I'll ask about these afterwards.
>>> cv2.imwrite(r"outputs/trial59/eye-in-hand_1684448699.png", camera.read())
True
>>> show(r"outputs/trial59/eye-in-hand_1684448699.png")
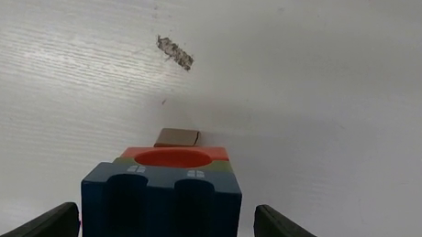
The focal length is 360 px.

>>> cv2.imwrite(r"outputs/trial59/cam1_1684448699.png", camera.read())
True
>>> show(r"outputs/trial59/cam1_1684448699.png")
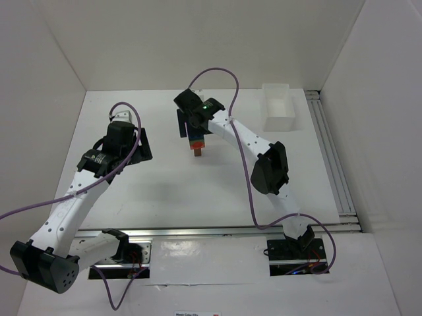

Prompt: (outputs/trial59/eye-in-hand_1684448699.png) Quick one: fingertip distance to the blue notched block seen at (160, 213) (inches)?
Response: 0.5 inches

